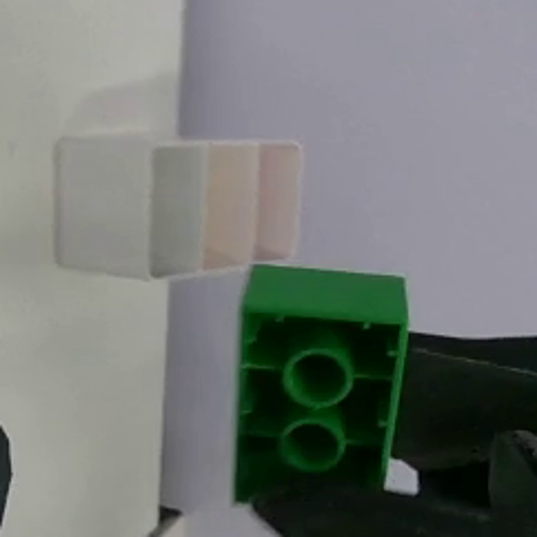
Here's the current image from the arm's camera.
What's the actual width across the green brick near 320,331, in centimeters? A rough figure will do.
Something like 3 cm.
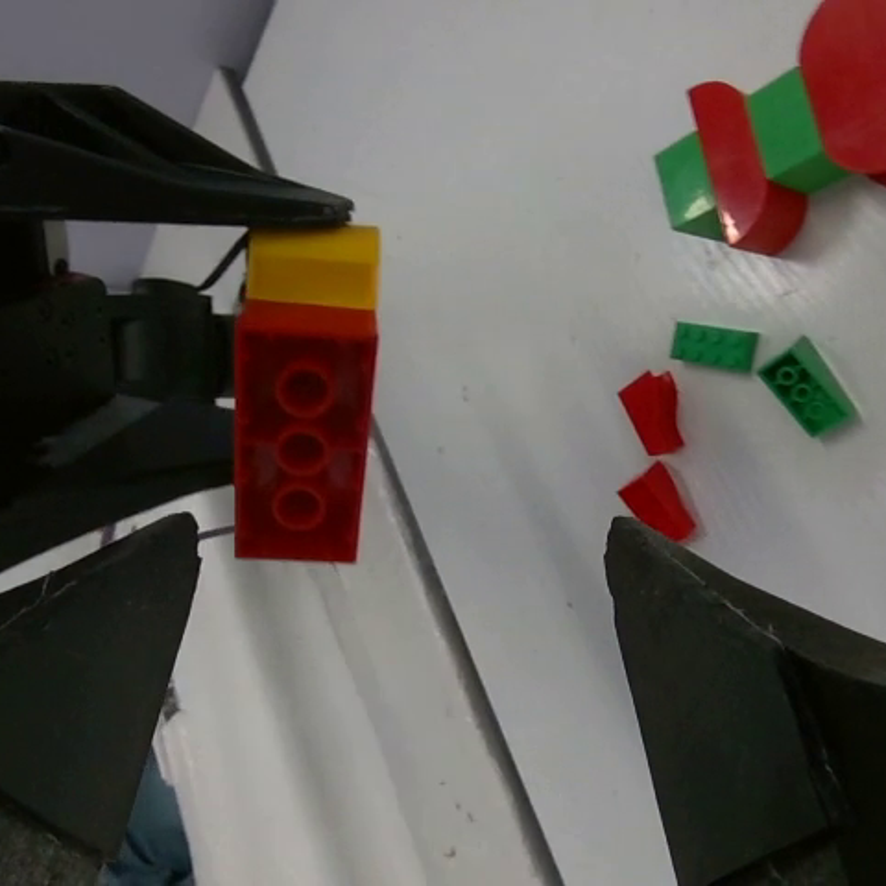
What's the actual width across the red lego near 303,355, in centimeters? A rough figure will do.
Something like 3 cm.
